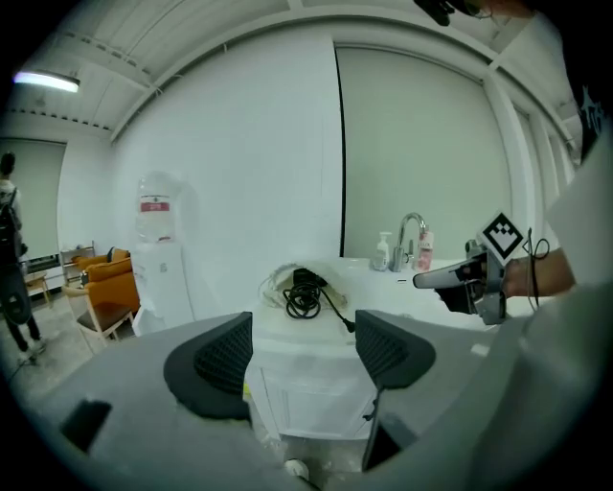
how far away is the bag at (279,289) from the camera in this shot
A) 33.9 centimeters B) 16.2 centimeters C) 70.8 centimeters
A) 33.9 centimeters
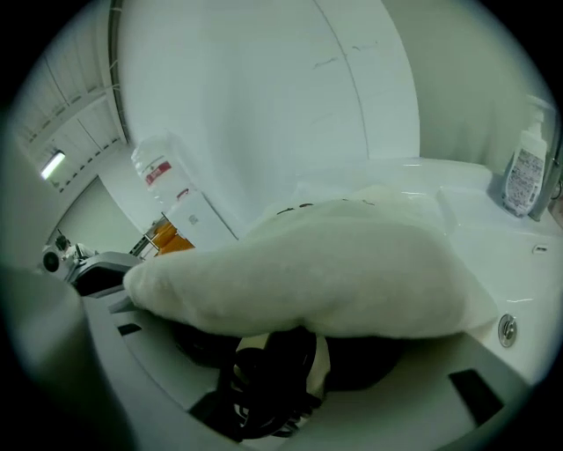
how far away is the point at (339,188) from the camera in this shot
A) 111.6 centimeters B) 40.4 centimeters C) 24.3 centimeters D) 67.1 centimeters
C) 24.3 centimeters
